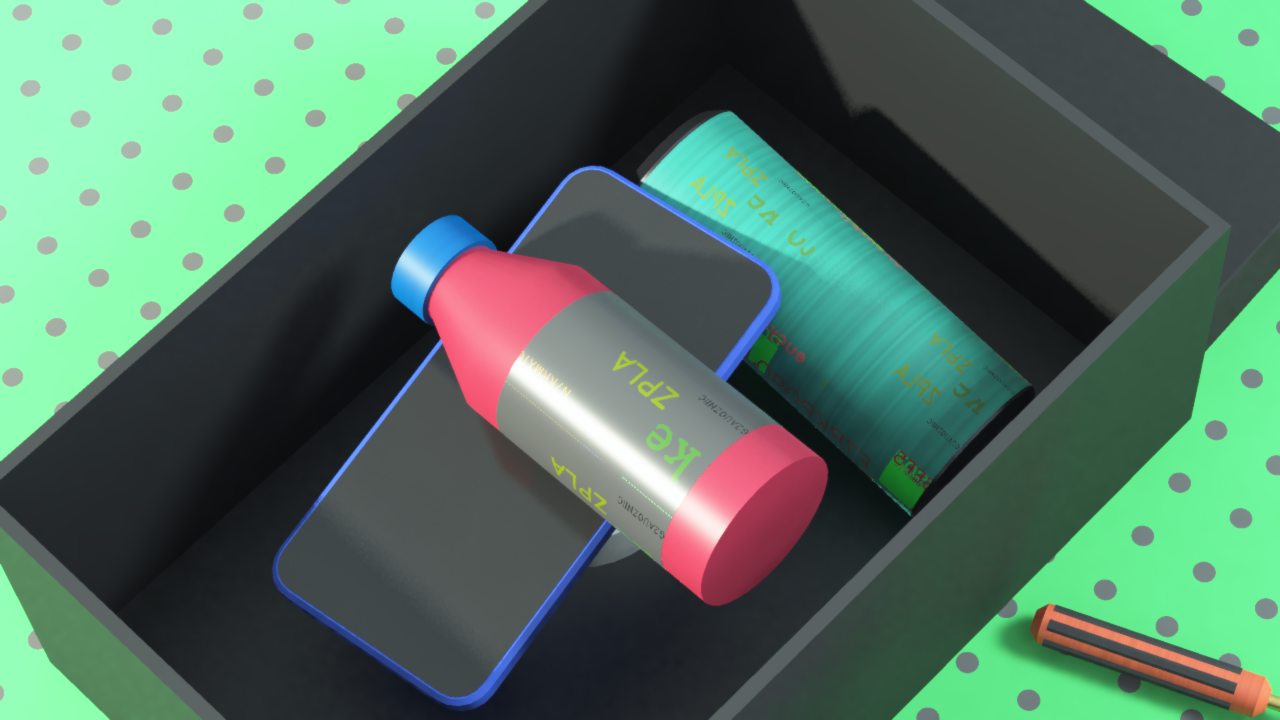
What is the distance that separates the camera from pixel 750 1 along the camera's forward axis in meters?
1.101

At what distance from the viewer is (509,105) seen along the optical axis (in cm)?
104.7

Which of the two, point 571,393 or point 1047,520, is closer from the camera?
point 571,393

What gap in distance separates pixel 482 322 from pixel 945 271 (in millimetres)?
197

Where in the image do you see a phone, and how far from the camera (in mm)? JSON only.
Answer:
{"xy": [469, 505], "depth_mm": 1002}

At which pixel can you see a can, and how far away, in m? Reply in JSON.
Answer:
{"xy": [842, 316], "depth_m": 1.023}

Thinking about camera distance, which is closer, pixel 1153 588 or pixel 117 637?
pixel 117 637

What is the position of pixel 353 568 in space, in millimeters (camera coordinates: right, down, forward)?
(-82, 60, 1000)

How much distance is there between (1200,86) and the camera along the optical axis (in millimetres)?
1094

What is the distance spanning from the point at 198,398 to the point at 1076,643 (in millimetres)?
270

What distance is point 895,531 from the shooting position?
3.496 feet

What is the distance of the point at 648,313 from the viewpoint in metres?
1.017

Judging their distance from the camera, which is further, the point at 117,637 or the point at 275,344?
the point at 275,344

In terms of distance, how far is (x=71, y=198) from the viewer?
3.735ft

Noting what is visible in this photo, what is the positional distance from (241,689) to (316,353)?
0.342ft

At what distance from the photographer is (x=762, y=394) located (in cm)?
109.0

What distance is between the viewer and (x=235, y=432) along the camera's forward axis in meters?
1.048

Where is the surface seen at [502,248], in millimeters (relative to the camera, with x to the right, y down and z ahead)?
(-44, -36, 1108)

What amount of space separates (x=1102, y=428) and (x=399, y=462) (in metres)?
0.205
